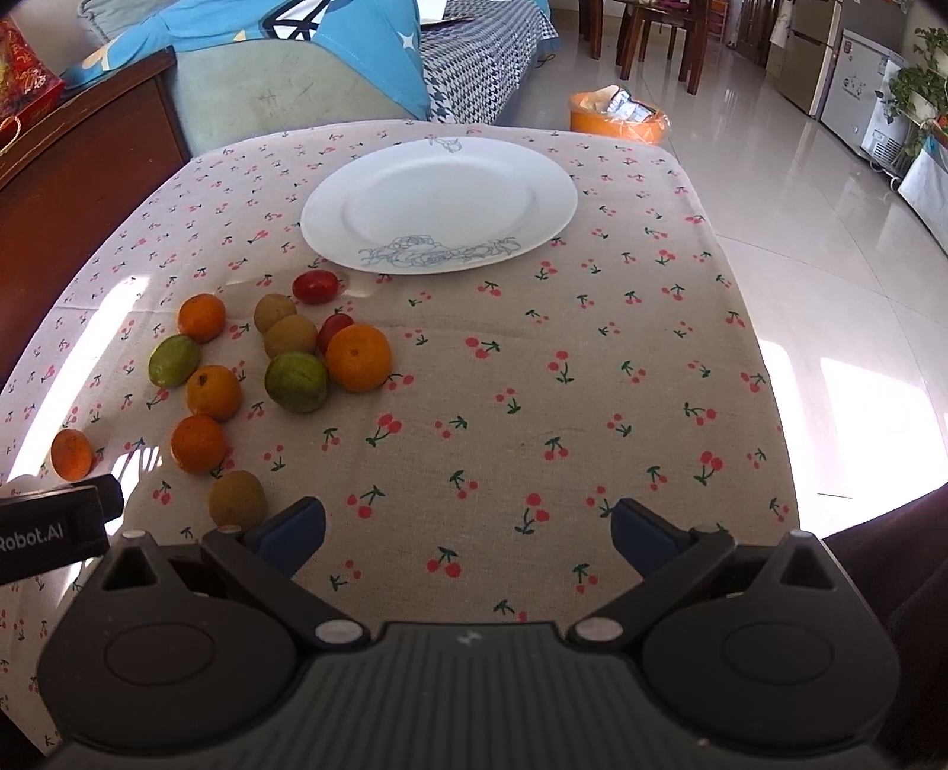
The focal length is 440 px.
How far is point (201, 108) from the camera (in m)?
0.389
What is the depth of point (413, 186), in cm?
32.8
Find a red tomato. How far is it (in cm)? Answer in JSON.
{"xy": [314, 287], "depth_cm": 25.0}
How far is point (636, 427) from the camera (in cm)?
20.3
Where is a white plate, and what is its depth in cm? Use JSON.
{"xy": [452, 204], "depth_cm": 31.0}
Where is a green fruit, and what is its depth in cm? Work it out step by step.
Pixel: (297, 378)
Edges: (295, 412), (297, 351)
Size in the image = √((297 − 295)² + (412 − 351)²) = 61 px
Actual size ≈ 2.9 cm
Depth = focal length × actual size ÷ size in the image = 440 × 2.9 ÷ 61 = 20.9 cm
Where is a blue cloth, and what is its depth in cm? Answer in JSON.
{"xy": [373, 35], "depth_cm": 32.5}
